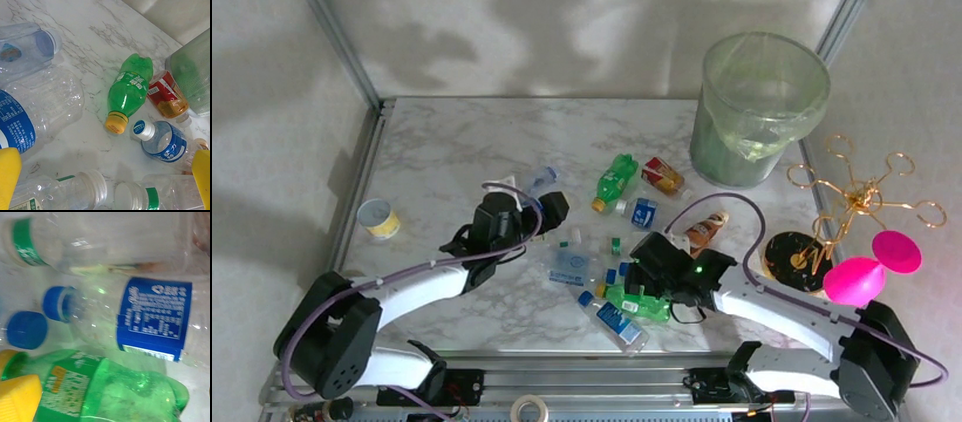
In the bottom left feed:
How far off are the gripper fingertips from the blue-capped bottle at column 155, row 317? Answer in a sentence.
From the end effector fingertips to the blue-capped bottle at column 155, row 317 it is 4.1 cm.
